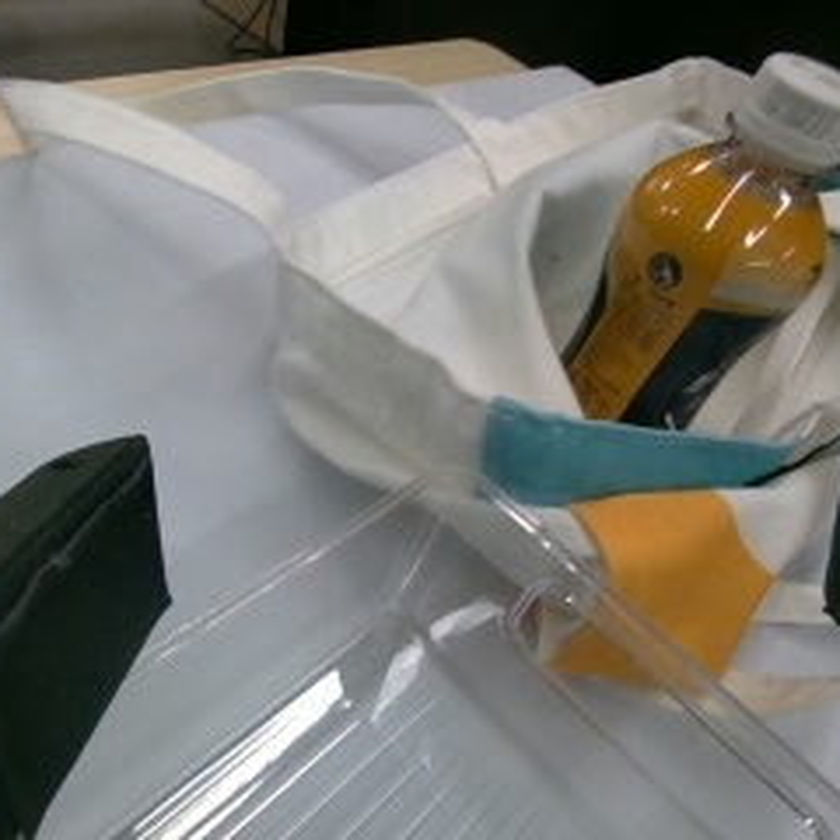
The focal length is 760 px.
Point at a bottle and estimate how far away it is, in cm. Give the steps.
Location: (719, 253)
Endpoints: (624, 207), (812, 283)
Size in pixels = √((812 − 624)² + (283 − 207)²) = 203 px
True size ≈ 5.5 cm
Depth = focal length × true size / size in pixels = 760 × 5.5 / 203 = 20.6 cm
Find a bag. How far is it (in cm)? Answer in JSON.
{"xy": [439, 267], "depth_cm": 27.3}
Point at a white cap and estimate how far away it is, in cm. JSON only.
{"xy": [799, 113], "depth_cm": 18.7}
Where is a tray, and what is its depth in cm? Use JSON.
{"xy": [358, 708], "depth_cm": 22.2}
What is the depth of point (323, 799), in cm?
20.2
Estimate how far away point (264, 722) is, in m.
0.212
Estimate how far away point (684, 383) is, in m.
0.235
